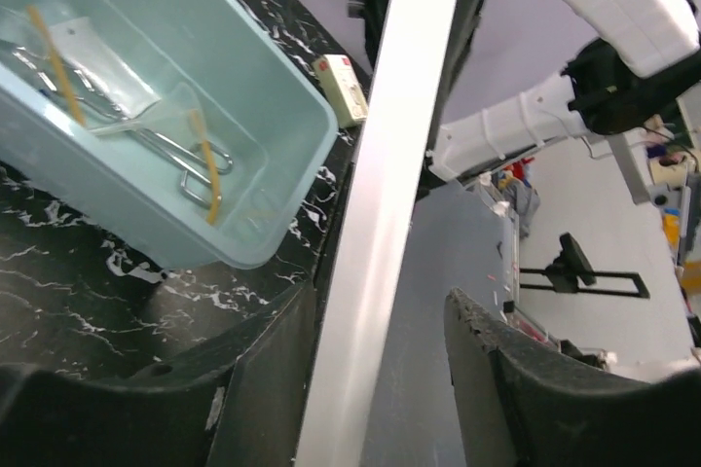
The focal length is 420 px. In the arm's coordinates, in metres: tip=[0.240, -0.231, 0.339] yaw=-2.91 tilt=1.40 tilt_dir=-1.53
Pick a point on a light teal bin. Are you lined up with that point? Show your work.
Light teal bin: pixel (196, 43)
Going straight down, the gripper lands at: (83, 368)
Error right in the picture ≈ -0.007 m (measured parallel to the ground, though from here the point appears right of the landing spot)
Error up in the picture ≈ 0.300 m
Picture right, in the arm's axes = (cos(yaw), sin(yaw)) = (cos(-2.91), sin(-2.91)) = (-0.973, -0.230)
Picture up, in the arm's axes = (-sin(yaw), cos(yaw)) = (0.230, -0.973)
Move = error right × picture right + error up × picture up = -0.007 × (-0.973, -0.230) + 0.300 × (0.230, -0.973) = (0.076, -0.290) m
Goal = tip + move = (0.240, -0.231) + (0.076, -0.290) = (0.316, -0.521) m
Length of the move = √(0.076² + (-0.290)²) = 0.300 m
Lined up (within 0.02 m)? 0.300 ≥ 0.02, so no
